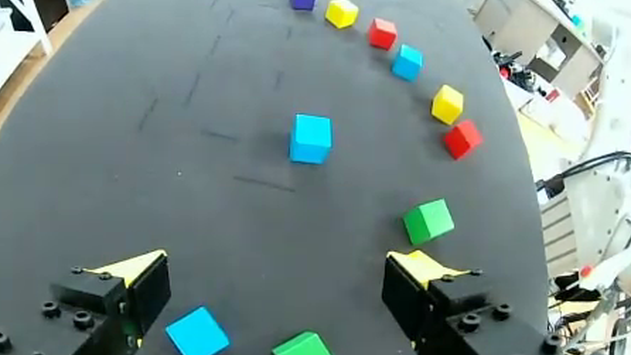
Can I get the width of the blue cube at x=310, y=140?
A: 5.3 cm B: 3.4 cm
B: 3.4 cm
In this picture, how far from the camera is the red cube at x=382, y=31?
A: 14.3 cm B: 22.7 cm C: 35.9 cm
C: 35.9 cm
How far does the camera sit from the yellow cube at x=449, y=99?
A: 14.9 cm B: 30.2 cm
B: 30.2 cm
